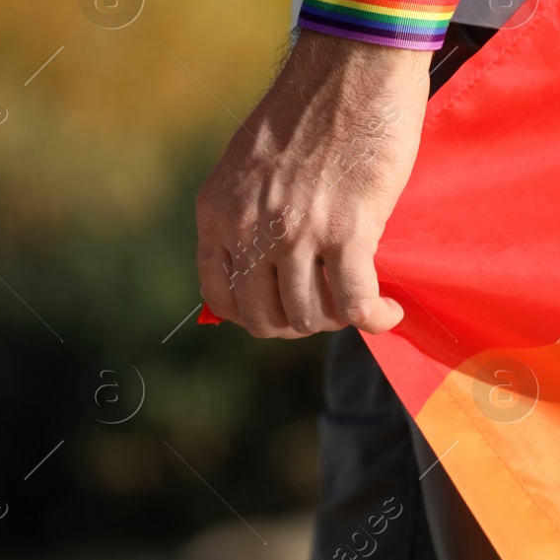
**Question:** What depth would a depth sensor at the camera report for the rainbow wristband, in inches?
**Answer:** I'd estimate 30.2 in.

